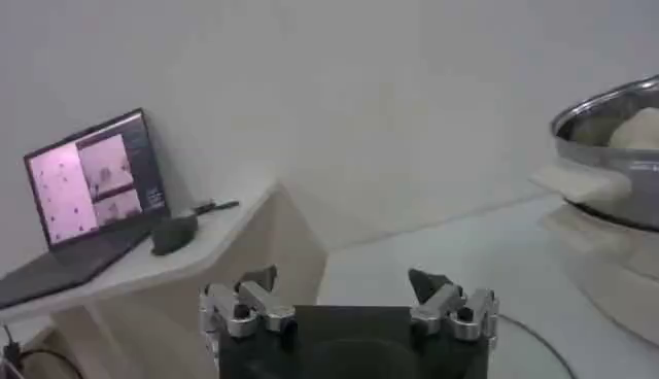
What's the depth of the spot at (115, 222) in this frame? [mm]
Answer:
About 795 millimetres from the camera.
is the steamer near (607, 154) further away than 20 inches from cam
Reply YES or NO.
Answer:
NO.
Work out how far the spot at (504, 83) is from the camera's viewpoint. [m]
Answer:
I'd estimate 0.64 metres.
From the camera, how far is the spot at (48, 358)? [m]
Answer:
0.99 metres, roughly.
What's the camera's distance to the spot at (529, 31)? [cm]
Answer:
The camera is 60 centimetres from the spot at (529, 31).
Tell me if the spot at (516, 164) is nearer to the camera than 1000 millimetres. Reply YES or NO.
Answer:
YES.
